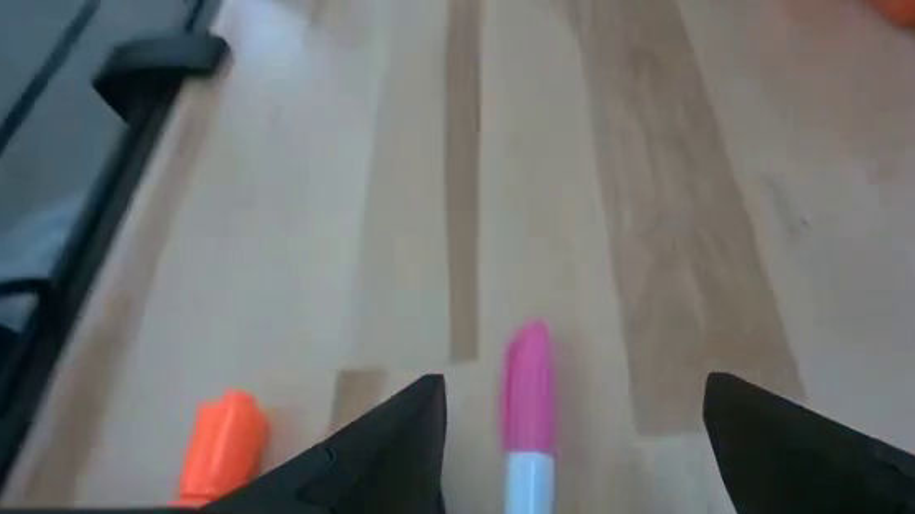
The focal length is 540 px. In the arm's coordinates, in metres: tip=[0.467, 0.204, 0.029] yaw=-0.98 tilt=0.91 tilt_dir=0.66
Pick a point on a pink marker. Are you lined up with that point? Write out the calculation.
Pink marker: pixel (526, 387)
Going straight down, the gripper lands at: (576, 447)
Error right in the image ≈ -0.013 m
Error up in the image ≈ 0.013 m
Image right, in the arm's axes = (cos(yaw), sin(yaw)) = (cos(-0.98), sin(-0.98)) = (0.557, -0.830)
Image up, in the arm's axes = (-sin(yaw), cos(yaw)) = (0.830, 0.557)
Move = error right × image right + error up × image up = -0.013 × (0.557, -0.830) + 0.013 × (0.830, 0.557) = (0.004, 0.018) m
Goal = tip + move = (0.467, 0.204) + (0.004, 0.018) = (0.471, 0.222) m
Length of the move = √(0.004² + 0.018²) = 0.018 m
Lined up (within 0.02 m)? 0.018 < 0.02, so yes
